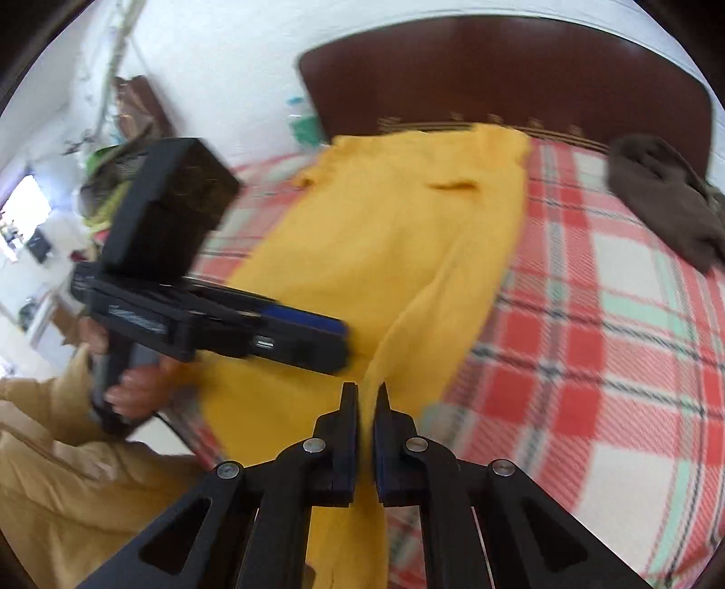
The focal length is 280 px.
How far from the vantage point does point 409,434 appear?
89mm

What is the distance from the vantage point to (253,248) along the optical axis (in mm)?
368

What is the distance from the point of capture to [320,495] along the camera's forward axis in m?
0.066

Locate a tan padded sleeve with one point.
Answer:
(41, 408)

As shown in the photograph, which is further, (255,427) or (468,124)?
(468,124)

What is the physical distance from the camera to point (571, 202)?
246mm

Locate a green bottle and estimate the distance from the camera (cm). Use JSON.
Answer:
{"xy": [304, 123], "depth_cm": 55.7}

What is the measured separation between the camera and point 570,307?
0.183 meters

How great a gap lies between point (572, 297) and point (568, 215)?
120 millimetres

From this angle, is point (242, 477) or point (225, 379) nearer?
point (242, 477)

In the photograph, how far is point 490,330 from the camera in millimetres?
194

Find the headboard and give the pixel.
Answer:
[499,77]

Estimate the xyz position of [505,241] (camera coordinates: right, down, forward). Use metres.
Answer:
(0.128, -0.067, 0.227)

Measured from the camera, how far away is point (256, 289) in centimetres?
29.5

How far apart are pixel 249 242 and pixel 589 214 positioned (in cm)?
45.3

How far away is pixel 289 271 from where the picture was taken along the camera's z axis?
29.6 cm

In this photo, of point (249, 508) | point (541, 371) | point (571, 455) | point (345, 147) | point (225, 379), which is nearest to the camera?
point (249, 508)

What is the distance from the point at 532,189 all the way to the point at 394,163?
0.668 ft

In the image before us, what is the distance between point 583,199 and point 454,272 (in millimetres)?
227

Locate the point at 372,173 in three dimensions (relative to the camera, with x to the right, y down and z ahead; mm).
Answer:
(12, -208, 377)
